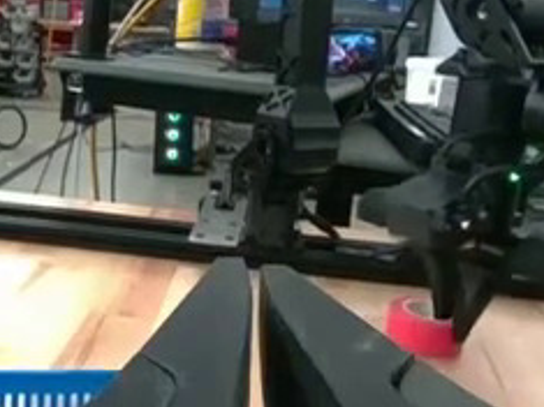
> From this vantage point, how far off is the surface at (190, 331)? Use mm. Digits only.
82
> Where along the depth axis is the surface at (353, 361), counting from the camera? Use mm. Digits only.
76
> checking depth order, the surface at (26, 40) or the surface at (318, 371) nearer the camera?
surface at (318, 371)
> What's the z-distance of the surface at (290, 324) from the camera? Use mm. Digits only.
87
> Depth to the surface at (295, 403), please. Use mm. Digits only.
85
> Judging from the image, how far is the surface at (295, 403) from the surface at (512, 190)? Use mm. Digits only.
415
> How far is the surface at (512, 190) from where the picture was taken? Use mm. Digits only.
475
